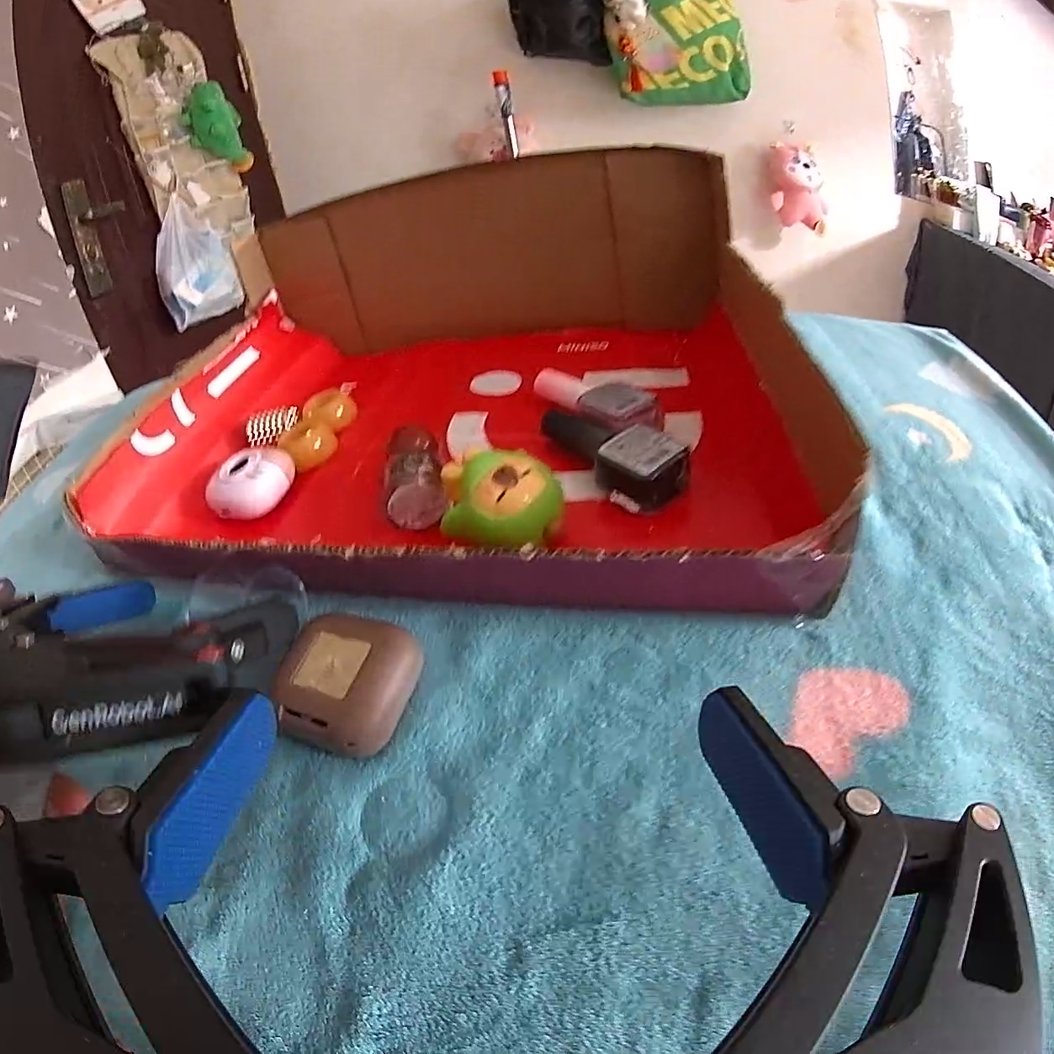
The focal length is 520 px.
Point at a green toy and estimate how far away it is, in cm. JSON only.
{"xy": [505, 494], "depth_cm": 18.3}
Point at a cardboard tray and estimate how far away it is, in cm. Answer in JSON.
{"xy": [579, 262], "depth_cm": 31.9}
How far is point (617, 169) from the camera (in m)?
0.26
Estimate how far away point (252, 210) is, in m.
1.08
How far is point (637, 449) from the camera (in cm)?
20.8
